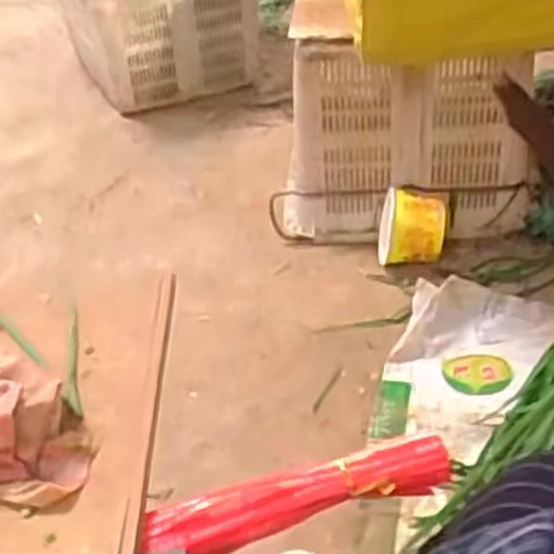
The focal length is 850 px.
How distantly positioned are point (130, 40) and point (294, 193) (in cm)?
68.6

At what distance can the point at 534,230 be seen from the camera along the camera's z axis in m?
1.542

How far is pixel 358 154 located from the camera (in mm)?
1550

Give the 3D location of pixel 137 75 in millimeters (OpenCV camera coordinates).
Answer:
(-332, -475, 2052)

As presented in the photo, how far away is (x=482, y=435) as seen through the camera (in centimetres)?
114.3

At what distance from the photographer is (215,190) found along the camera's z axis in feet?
5.648

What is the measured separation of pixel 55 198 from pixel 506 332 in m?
0.982

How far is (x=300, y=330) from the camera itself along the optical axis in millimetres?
1384

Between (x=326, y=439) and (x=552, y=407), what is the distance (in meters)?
0.304

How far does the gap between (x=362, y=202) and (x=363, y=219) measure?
0.105 ft

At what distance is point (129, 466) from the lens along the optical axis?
611 mm

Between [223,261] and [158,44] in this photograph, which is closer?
[223,261]

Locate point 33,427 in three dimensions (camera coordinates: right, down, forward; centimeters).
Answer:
(-18.1, 11.1, 61.6)

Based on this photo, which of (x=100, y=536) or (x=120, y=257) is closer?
(x=100, y=536)

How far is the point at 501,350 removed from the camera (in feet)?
4.305

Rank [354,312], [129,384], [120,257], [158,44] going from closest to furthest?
[129,384]
[354,312]
[120,257]
[158,44]

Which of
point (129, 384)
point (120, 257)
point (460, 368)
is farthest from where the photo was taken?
point (120, 257)

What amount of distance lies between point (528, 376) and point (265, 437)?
38.2cm

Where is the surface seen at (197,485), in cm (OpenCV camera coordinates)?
(-10.7, 28.0, 111.6)

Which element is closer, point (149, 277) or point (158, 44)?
point (149, 277)

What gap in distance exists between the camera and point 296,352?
52.30 inches

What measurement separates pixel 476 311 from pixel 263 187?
1.810ft

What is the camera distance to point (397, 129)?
1522 mm
